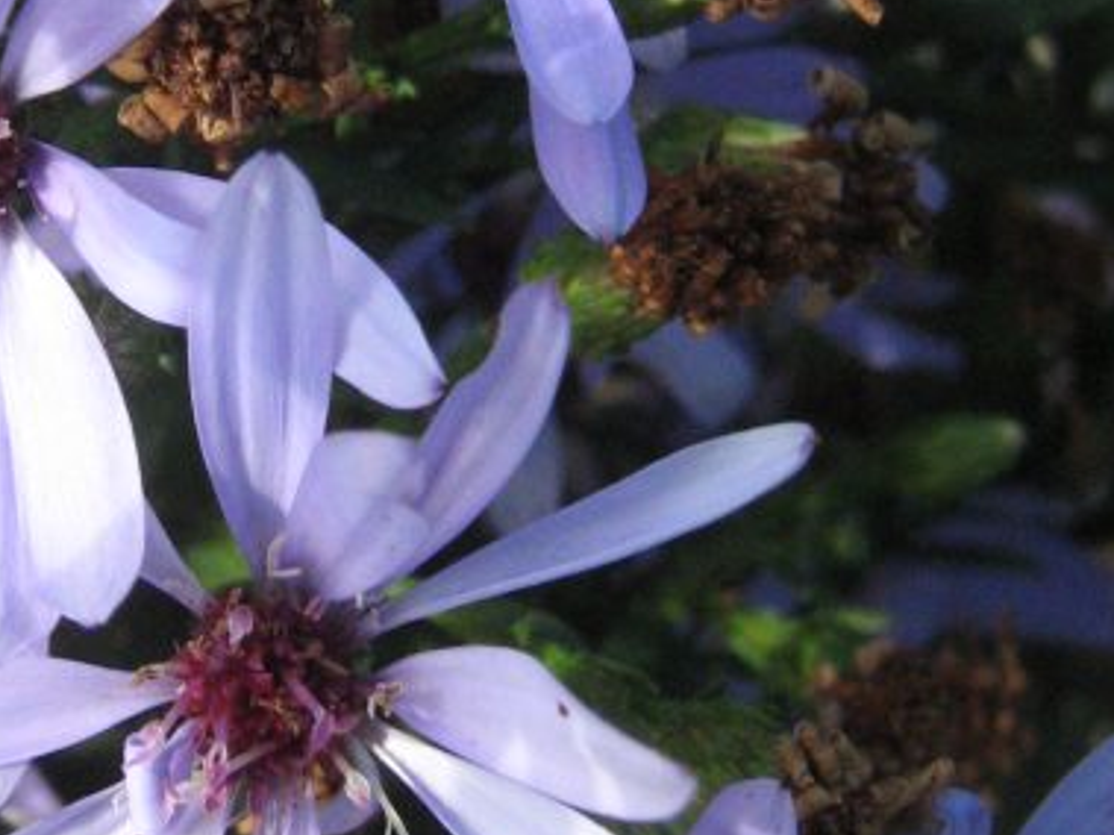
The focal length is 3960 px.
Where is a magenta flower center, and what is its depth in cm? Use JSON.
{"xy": [271, 695], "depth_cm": 12.3}
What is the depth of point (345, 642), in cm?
12.4
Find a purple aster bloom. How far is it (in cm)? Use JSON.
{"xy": [283, 739], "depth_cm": 12.3}
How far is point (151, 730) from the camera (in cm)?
12.4
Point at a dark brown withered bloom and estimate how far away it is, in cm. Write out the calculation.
Pixel: (777, 219)
Opposite edges: (618, 283), (912, 157)
Span in the image = sqrt((912 - 618)^2 + (283 - 157)^2) = 320 px
Real span: about 1.0 cm
Depth = focal length * real span / span in the image = 3960 * 1.0 / 320 = 12.4 cm
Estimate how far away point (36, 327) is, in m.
0.117
